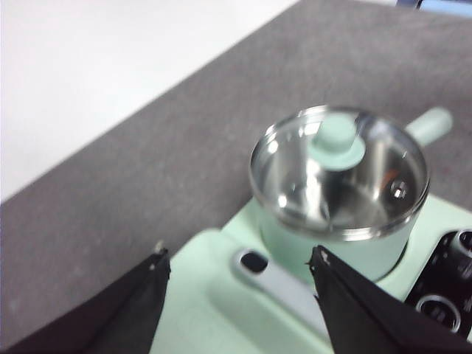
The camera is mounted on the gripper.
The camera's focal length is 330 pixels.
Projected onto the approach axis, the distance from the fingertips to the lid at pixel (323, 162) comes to one hundred seventy-one millimetres.
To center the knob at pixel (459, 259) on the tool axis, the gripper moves two hundred two millimetres right and one hundred eleven millimetres down.
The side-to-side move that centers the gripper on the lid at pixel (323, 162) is seventy millimetres right.
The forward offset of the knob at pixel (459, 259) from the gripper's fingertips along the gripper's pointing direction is one hundred sixty-two millimetres.
